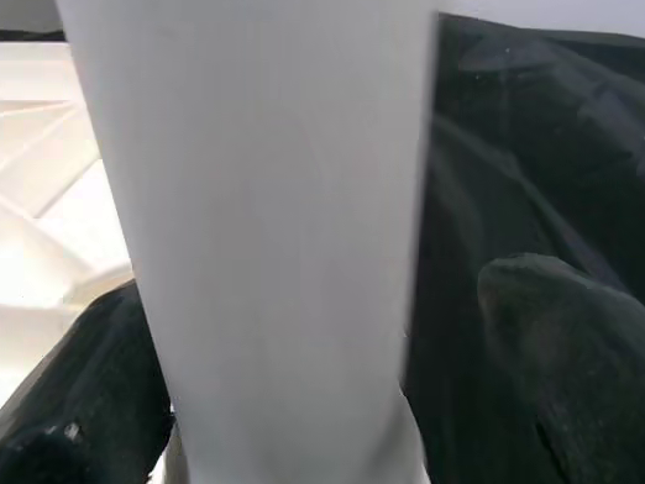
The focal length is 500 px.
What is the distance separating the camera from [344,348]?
66 mm

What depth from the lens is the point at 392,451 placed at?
0.268 feet

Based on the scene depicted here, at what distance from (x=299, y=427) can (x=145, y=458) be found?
24 millimetres

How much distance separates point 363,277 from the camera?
0.064m

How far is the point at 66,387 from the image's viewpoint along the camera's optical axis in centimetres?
6.0

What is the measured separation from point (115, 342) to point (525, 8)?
0.460 metres

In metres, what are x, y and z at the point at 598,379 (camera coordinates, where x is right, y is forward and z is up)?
(0.037, 0.068, -0.018)

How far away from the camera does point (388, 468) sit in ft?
0.264

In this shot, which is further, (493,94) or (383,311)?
(493,94)

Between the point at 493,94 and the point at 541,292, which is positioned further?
the point at 493,94

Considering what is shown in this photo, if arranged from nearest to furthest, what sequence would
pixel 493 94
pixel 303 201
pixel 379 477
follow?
1. pixel 303 201
2. pixel 379 477
3. pixel 493 94

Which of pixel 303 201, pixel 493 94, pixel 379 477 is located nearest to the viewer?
pixel 303 201

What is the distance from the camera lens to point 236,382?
0.063 meters

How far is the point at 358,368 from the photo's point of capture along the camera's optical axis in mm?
70

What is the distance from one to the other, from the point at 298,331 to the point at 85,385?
0.027m

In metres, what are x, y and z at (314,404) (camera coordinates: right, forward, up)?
(-0.001, 0.067, -0.022)

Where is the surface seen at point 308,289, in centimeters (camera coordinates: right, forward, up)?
(-0.2, 6.0, -0.6)

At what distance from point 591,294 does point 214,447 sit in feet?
0.196

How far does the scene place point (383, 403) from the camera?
7.8 centimetres

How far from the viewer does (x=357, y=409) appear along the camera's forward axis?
7.3cm

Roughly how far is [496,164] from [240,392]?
0.264m
